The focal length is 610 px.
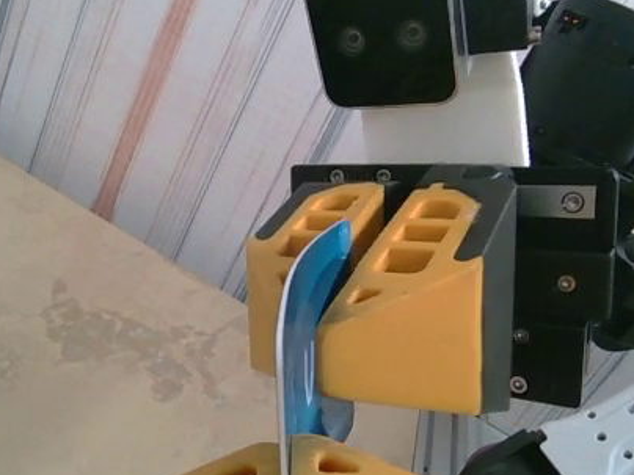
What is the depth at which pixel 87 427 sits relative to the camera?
1.485ft

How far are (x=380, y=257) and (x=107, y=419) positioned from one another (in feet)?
1.32

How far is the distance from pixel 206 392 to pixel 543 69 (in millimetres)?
422

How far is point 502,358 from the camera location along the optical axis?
0.15 metres

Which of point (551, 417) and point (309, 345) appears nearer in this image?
point (309, 345)

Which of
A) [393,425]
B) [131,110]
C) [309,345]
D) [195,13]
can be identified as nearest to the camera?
[309,345]

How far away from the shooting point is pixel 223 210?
0.77 meters

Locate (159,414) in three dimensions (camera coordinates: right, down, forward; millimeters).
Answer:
(-132, 148, 501)

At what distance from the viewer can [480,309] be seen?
12.9 centimetres

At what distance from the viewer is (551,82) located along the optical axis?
0.765ft

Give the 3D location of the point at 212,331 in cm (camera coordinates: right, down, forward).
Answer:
(-11.1, 10.0, 64.3)

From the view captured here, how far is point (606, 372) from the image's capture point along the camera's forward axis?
28.05 inches

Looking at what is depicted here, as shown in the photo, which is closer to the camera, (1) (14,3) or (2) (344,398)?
(2) (344,398)

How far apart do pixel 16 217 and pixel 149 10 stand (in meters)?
0.29

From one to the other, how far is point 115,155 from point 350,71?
0.66 meters

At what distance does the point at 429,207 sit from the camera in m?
0.16

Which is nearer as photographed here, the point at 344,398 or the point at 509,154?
the point at 344,398

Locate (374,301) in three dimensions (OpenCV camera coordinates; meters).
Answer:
(0.011, 0.013, 0.123)

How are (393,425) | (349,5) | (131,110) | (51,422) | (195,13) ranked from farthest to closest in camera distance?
1. (131,110)
2. (195,13)
3. (393,425)
4. (51,422)
5. (349,5)

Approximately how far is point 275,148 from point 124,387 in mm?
348

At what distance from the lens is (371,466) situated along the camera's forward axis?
0.08 metres

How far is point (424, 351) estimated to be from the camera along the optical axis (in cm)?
12.6

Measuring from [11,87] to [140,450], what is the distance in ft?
1.84
